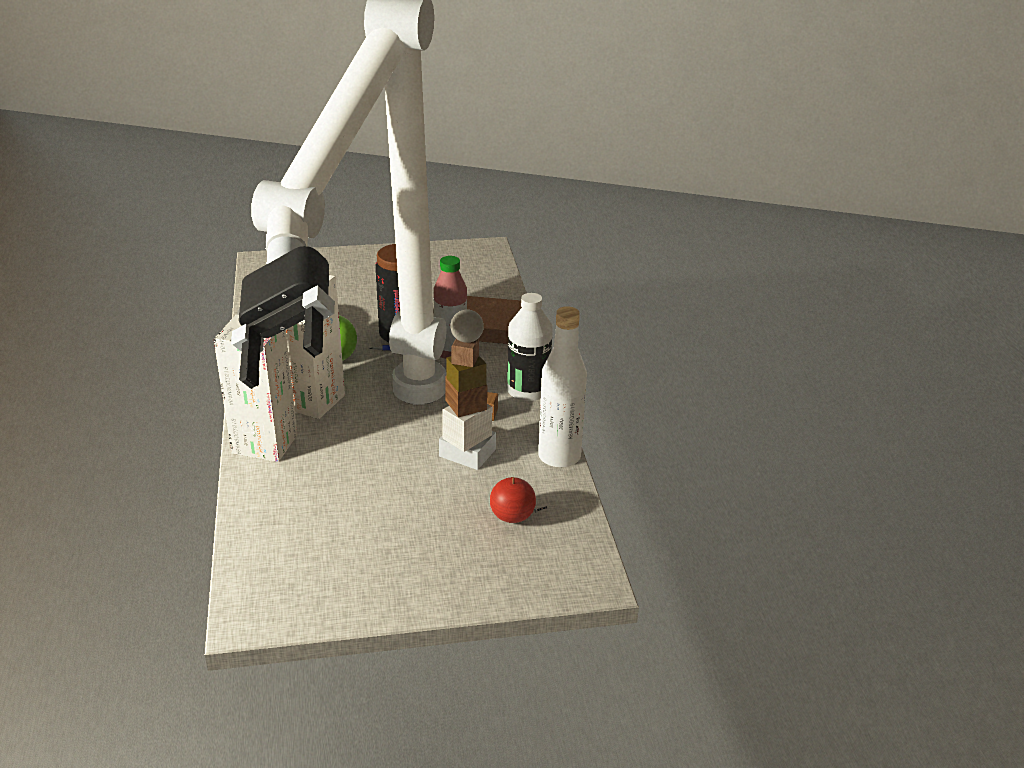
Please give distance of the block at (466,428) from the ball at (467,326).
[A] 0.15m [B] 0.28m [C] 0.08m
A
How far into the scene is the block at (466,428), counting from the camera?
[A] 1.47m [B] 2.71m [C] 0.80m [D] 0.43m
A
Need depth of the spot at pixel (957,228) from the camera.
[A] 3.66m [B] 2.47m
A
